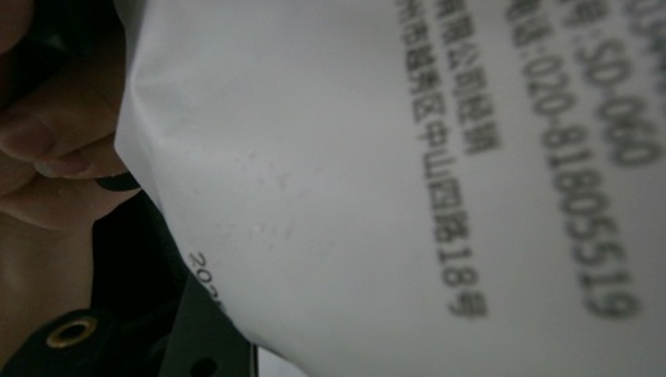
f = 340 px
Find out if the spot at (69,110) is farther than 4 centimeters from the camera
Yes.
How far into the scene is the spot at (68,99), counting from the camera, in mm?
103 millimeters.
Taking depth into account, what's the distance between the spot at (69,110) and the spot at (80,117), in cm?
0.3 centimeters.
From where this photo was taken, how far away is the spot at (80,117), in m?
0.106 meters.
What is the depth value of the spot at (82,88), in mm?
105 millimeters.
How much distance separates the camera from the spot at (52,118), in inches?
4.0 inches.
